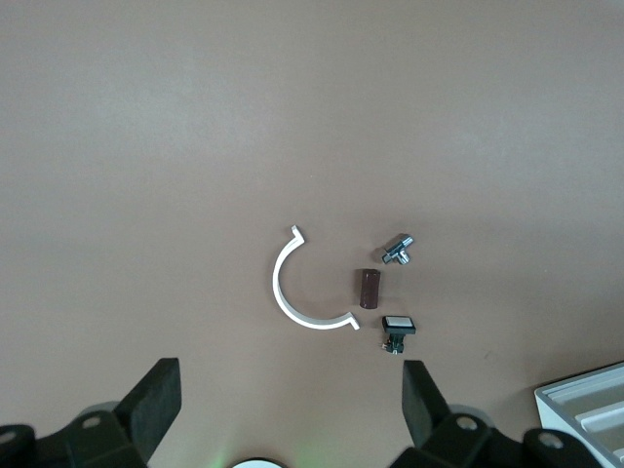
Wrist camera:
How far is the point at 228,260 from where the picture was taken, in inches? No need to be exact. Approximately 24 in.
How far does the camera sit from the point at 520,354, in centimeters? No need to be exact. Approximately 67 cm.
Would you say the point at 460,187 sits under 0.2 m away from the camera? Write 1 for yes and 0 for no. 0
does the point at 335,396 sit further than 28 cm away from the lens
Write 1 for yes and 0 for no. 1
